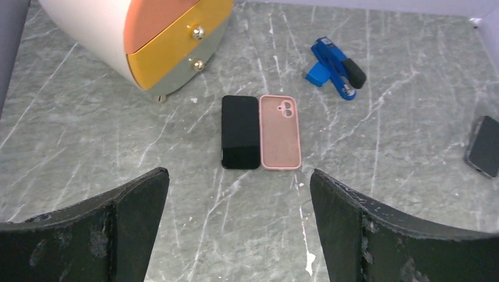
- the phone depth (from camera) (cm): 47.4
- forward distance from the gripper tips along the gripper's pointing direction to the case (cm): 24.9
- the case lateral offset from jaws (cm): right: 6.5
